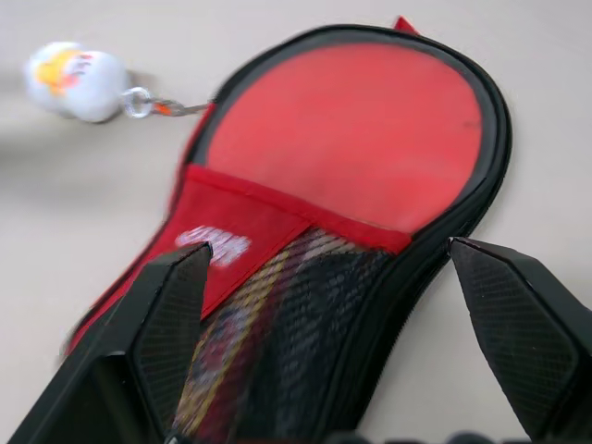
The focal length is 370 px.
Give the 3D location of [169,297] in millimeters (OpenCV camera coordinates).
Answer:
(-24, 15, 72)

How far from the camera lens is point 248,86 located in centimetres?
24.2

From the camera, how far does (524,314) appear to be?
71mm

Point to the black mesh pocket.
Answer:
[305,324]

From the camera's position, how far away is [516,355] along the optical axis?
0.239 ft

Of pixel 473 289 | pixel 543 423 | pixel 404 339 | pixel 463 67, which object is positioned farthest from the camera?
pixel 463 67

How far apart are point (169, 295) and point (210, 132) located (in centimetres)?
17.3

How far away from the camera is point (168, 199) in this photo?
0.220 m

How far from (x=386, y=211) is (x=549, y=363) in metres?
0.115

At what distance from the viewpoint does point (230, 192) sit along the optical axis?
19.1 cm

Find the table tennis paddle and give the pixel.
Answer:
[242,319]

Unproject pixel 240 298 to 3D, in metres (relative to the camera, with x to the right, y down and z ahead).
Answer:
(-0.022, 0.034, 0.161)

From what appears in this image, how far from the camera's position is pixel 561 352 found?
0.061 meters

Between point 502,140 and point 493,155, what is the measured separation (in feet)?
0.040

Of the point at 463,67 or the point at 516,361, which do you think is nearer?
the point at 516,361

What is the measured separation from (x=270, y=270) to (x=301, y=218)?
0.093 ft

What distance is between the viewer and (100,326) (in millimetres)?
63

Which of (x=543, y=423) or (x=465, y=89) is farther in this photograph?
(x=465, y=89)

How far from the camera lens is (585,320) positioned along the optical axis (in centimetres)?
6.2
